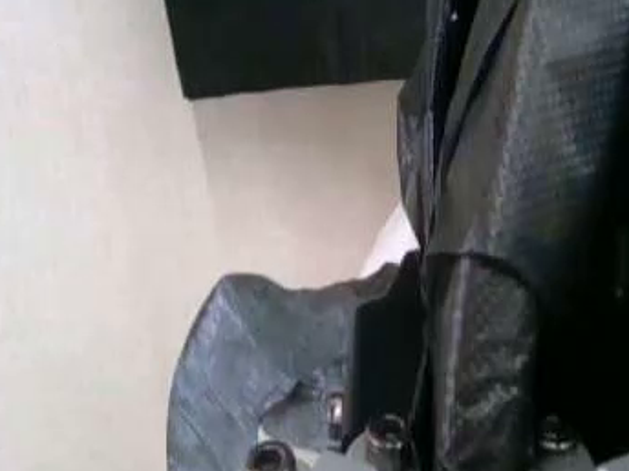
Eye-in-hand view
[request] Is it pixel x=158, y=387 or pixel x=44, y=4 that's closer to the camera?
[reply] pixel x=44, y=4
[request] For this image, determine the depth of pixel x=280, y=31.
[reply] 0.336 m
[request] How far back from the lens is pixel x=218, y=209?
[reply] 0.406 m
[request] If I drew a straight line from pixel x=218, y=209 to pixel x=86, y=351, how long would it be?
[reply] 0.122 m
